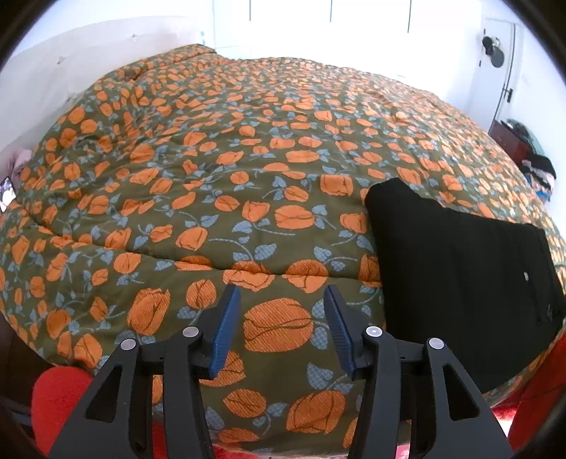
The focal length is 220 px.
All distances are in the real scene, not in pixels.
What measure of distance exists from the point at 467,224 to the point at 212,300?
28.1 cm

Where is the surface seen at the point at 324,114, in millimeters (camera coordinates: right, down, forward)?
(109, -295, 477)

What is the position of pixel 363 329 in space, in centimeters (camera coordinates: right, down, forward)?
(3.4, 4.0, 8.0)

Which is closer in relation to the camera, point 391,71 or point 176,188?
point 176,188

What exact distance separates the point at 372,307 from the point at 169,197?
11.06 inches

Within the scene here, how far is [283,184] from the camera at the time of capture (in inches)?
11.12

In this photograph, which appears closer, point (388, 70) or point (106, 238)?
point (106, 238)

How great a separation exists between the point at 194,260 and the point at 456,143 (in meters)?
0.737

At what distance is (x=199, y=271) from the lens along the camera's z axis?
19.1 cm

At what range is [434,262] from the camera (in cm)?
16.4

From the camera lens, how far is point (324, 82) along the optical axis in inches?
31.15

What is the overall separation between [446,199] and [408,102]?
26.60 inches

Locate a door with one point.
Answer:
(502,71)

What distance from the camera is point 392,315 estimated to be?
15.6 centimetres

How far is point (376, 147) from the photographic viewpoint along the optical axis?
0.382 meters

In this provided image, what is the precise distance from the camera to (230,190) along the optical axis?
276 millimetres

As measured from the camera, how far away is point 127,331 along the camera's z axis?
146mm

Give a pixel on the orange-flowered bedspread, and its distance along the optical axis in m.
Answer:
(212, 177), 0.300 m

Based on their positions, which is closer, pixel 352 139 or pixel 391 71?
pixel 352 139

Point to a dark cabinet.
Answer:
[509, 141]
